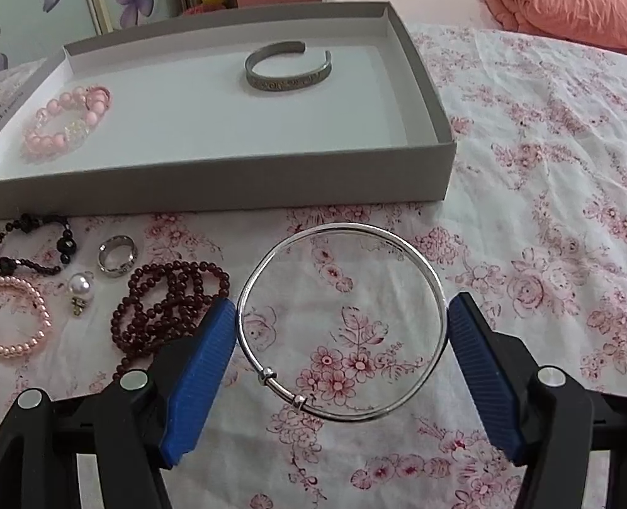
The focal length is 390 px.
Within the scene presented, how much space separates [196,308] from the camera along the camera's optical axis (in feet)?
0.501

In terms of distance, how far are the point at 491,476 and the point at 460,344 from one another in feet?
0.184

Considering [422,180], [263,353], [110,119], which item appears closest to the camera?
[263,353]

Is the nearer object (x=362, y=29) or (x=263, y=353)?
(x=263, y=353)

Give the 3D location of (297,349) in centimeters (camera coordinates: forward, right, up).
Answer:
(14.3, -0.6, -3.6)

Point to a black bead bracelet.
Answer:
[29,244]

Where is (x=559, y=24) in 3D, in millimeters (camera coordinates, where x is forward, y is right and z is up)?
(740, 649, 591)

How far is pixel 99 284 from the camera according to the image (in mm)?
165

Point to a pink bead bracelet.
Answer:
[65,121]

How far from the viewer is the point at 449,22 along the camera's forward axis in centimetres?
100.0

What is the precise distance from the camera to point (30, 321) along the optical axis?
0.505ft

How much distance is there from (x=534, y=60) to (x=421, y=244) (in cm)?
24.2

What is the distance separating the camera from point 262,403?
0.131m

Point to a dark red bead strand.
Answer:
(162, 304)

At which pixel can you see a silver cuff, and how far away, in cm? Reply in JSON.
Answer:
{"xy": [288, 70], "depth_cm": 26.2}

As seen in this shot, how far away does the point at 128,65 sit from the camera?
29.9cm

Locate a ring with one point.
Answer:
(116,256)

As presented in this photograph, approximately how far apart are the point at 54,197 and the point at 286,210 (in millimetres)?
129

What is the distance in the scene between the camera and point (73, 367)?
0.461ft

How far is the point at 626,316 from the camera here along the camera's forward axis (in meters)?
0.130

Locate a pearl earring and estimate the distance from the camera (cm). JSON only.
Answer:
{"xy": [80, 288], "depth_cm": 15.4}

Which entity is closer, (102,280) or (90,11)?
(102,280)

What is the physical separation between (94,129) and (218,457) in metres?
0.236
